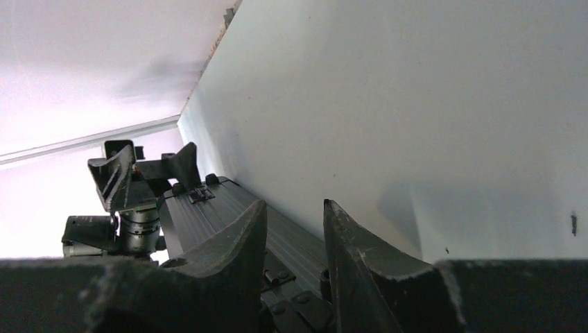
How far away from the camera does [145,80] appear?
407 millimetres

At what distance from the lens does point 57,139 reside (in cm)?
65.9

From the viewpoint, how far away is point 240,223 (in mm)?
104

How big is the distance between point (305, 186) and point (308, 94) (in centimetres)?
7.0

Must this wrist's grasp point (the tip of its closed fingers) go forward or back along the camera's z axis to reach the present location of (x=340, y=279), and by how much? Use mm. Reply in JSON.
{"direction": "back", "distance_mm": 60}

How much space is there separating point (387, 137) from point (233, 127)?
0.803 feet

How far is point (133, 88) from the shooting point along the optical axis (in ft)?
1.42

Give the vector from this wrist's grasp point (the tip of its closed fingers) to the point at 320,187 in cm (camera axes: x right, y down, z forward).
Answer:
(1.6, -0.4, 4.9)

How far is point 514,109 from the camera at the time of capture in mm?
83

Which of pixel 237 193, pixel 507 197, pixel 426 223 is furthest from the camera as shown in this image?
pixel 237 193

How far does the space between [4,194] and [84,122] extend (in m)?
0.33

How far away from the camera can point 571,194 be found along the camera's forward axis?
77 mm

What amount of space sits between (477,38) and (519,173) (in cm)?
4.1

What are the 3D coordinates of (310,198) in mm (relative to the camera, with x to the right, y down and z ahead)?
(10, 22, 216)

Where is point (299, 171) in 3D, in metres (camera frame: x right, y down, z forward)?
(0.002, 0.003, 0.219)

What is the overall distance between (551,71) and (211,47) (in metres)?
0.34

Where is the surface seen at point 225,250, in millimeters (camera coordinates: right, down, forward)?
(-19, 22, 80)

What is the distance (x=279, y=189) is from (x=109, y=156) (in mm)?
294

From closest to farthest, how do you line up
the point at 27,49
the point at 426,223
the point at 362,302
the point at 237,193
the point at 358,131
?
1. the point at 362,302
2. the point at 426,223
3. the point at 358,131
4. the point at 27,49
5. the point at 237,193

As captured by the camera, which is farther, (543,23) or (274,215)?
(274,215)

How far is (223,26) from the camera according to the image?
302mm

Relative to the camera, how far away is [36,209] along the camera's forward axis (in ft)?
2.36

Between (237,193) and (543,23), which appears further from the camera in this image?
(237,193)

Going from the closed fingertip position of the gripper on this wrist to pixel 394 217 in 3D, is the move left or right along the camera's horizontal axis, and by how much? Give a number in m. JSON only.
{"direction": "right", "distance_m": 0.047}

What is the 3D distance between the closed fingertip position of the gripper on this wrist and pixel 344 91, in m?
0.06

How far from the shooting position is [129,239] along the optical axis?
0.42m

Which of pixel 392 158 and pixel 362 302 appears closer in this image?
pixel 362 302
